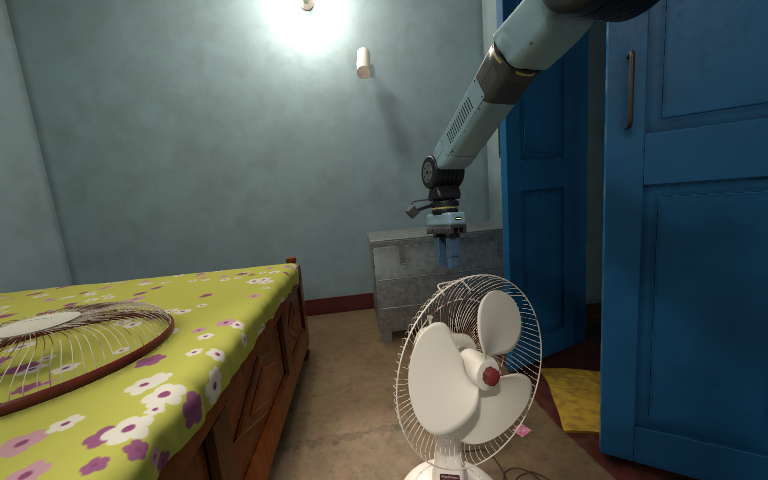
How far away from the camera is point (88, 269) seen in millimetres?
2005

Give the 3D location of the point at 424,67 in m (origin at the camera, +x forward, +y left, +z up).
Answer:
(2.045, -0.273, 1.161)

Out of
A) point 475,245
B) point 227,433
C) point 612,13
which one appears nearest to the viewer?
point 612,13

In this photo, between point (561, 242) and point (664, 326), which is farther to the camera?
point (561, 242)

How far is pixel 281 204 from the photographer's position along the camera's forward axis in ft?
6.798

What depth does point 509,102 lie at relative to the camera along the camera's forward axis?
1.744 ft

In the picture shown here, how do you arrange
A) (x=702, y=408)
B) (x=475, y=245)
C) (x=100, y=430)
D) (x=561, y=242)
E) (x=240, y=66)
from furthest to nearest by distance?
1. (x=240, y=66)
2. (x=475, y=245)
3. (x=561, y=242)
4. (x=702, y=408)
5. (x=100, y=430)

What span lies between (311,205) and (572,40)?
1836 millimetres

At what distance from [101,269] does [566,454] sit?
8.838 feet

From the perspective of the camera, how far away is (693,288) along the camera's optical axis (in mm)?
728

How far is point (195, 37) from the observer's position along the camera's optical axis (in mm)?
1886

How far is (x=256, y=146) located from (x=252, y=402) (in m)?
1.675

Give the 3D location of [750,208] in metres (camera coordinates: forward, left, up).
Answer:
(0.661, -0.797, 0.068)

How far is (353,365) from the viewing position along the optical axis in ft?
4.897

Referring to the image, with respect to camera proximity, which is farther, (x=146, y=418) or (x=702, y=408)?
(x=702, y=408)

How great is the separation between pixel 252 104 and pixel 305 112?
338 millimetres

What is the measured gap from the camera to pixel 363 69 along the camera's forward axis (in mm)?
1847

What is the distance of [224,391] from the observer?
2.073ft

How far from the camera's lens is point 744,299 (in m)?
0.689

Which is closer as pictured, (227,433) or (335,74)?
(227,433)

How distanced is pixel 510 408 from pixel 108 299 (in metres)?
1.343

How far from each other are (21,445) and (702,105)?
1331 millimetres

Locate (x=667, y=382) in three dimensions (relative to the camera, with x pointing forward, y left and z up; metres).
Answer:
(0.782, -0.730, -0.367)
